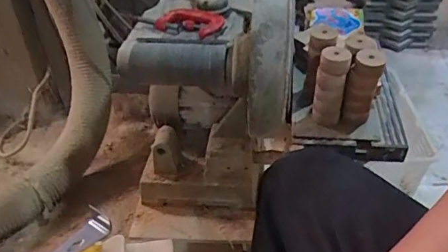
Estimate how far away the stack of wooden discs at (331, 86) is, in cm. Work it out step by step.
Opposite edges: (338, 46), (321, 125)
Physical span ~ 10.9 cm
Span in the image = sqrt((338 - 321)**2 + (125 - 46)**2) = 81 px
Focal length ~ 450 px
Distance = focal length * physical span / span in the image = 450 * 10.9 / 81 = 60.6 cm
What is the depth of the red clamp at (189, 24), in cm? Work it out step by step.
Opposite edges: (161, 16), (221, 28)
Physical span ~ 11.0 cm
Span in the image = sqrt((221 - 161)**2 + (28 - 16)**2) = 61 px
Distance = focal length * physical span / span in the image = 450 * 11.0 / 61 = 81.1 cm
